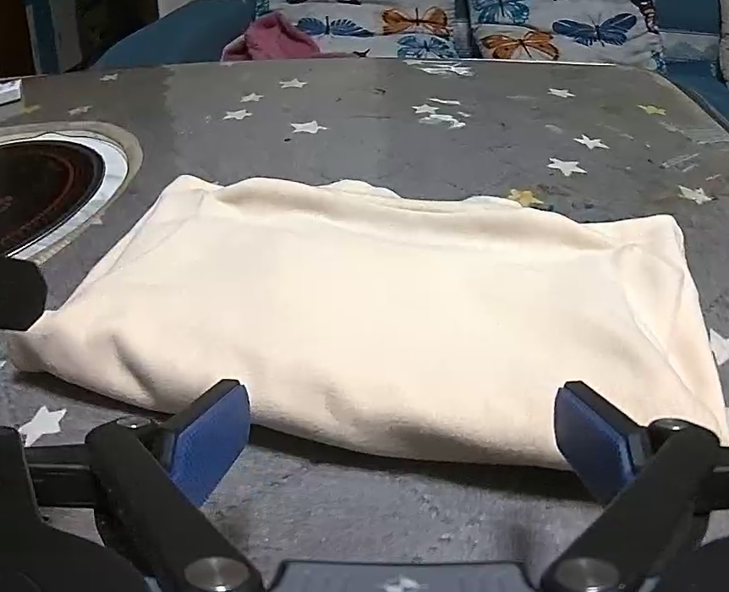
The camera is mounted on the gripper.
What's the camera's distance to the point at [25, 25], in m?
2.319 meters

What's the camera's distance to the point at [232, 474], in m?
0.204 meters

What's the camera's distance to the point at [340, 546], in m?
0.180 meters

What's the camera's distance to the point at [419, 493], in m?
0.195 meters

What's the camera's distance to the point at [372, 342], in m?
0.217 meters

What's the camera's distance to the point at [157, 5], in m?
2.003 meters

